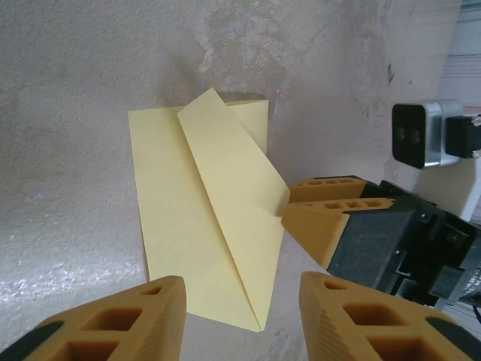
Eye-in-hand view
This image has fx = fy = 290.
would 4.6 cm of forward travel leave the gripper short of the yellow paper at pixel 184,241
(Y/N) Y
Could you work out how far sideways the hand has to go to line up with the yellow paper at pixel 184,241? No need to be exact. That's 3 cm left.
